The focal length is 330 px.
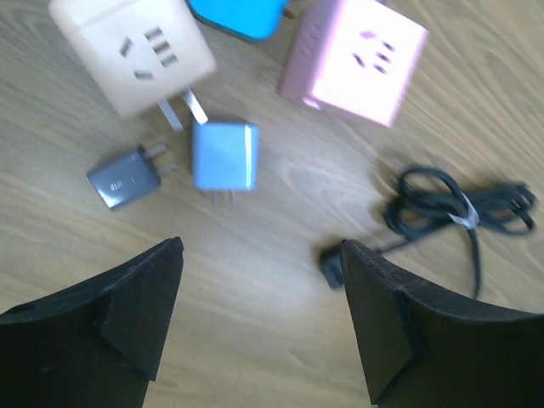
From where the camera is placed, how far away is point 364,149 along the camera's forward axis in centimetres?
27.2

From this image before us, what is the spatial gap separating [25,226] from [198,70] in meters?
0.158

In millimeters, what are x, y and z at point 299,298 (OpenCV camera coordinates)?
(23, 82, 302)

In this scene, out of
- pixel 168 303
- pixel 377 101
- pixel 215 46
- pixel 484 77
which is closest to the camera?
pixel 168 303

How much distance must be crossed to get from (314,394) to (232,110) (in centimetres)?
29.7

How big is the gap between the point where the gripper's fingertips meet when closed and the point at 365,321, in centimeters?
5.5

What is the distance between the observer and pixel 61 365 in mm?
68

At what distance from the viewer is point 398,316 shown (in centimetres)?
8.8

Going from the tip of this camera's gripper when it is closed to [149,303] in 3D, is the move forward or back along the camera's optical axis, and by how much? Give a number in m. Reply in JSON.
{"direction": "back", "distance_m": 0.035}

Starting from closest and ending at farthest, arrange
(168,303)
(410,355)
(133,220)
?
(410,355), (168,303), (133,220)

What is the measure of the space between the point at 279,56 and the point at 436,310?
0.675 feet

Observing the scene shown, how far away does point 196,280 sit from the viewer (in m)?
0.266

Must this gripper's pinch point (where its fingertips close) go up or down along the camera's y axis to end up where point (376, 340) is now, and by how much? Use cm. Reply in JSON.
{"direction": "down", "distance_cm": 2.6}

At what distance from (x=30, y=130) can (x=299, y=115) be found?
0.175m

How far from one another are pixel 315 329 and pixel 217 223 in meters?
0.149

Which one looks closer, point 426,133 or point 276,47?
point 276,47

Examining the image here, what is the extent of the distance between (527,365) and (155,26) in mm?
178

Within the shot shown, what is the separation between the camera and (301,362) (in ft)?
1.075

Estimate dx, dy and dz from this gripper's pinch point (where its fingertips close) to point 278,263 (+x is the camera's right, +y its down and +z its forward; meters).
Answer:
(0.009, 0.030, 0.133)

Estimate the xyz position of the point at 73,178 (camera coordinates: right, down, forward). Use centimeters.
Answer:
(-13.2, -2.0, 21.6)

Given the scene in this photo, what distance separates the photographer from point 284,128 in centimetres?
24.7

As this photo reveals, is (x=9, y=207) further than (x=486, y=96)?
No

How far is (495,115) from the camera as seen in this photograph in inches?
11.82

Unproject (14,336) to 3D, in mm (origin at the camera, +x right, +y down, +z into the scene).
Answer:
(-44, 22, 56)

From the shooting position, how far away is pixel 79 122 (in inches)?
8.15

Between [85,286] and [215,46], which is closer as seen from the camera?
[85,286]

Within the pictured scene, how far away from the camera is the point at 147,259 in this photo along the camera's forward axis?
0.378 feet
